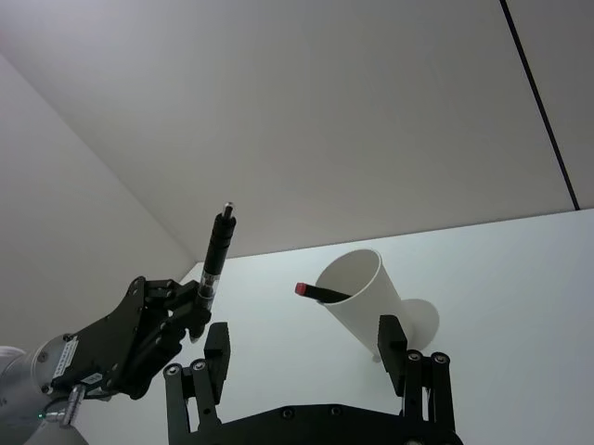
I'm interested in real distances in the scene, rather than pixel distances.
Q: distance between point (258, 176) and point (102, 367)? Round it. About 20 in
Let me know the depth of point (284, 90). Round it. About 21 in
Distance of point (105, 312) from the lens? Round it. About 37 in
